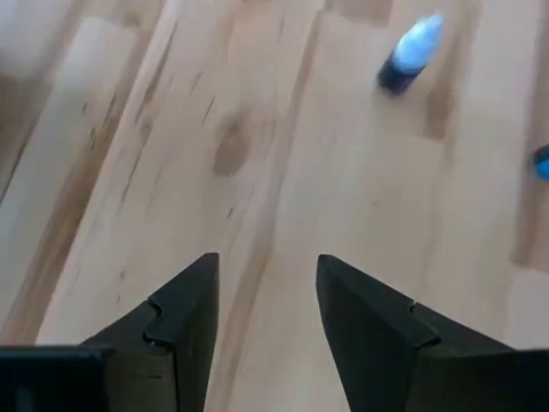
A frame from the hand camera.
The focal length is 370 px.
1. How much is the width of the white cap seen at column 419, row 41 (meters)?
In reality, the white cap seen at column 419, row 41 is 0.016 m wide.
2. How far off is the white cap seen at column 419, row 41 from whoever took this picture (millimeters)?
The camera sees the white cap seen at column 419, row 41 at a depth of 173 mm.
